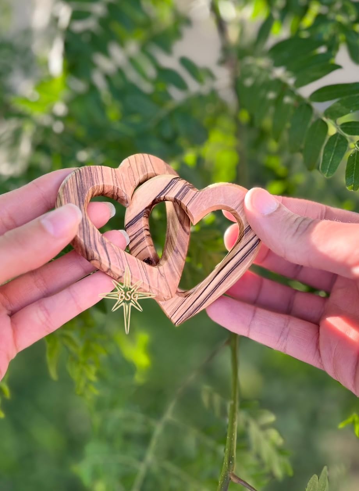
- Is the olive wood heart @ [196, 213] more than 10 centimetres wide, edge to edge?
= nope
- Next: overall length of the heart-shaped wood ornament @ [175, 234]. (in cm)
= 9.8
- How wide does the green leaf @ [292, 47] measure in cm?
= 1.1
